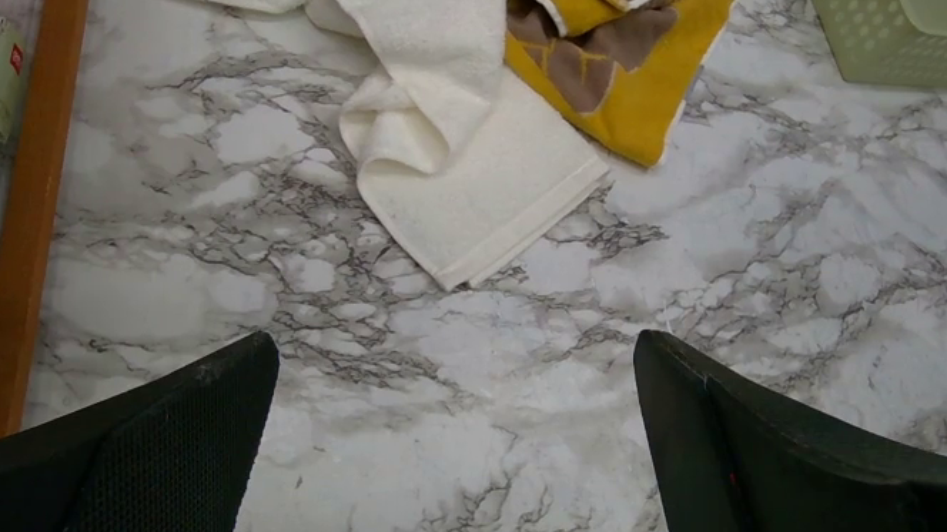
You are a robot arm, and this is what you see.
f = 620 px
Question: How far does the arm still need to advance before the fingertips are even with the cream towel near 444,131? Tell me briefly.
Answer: Something like 0.242 m.

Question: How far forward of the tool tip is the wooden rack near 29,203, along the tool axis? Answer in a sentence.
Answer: That'd be 0.145 m.

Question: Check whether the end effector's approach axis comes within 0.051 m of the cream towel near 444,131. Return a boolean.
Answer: false

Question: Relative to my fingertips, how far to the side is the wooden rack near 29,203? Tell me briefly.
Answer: Around 0.224 m to the left.

